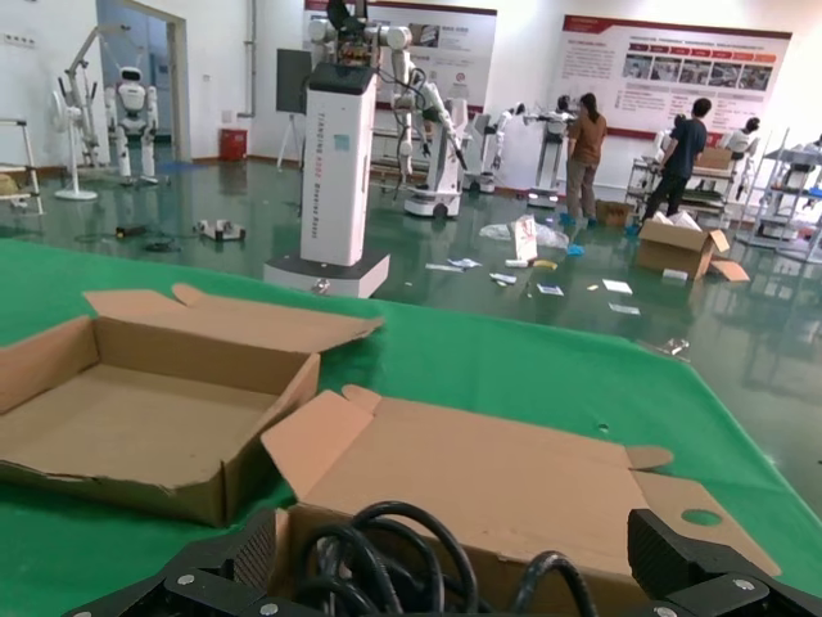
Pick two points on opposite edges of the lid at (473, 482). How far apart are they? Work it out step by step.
Physical size ≈ 34.0 cm
Opposite edges: (264, 442), (747, 535)
Apparent size = sqrt((747 - 264)^2 + (535 - 442)^2) = 492 px
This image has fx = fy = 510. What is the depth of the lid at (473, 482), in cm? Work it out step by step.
Distance from the camera = focal length * physical size / apparent size = 510 * 34.0 / 492 = 35.2 cm
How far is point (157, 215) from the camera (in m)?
4.42
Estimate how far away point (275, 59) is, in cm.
659.6
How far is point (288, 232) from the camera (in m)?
4.43
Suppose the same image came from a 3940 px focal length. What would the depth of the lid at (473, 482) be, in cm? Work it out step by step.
Distance from the camera = focal length * physical size / apparent size = 3940 * 34.0 / 492 = 272.3 cm
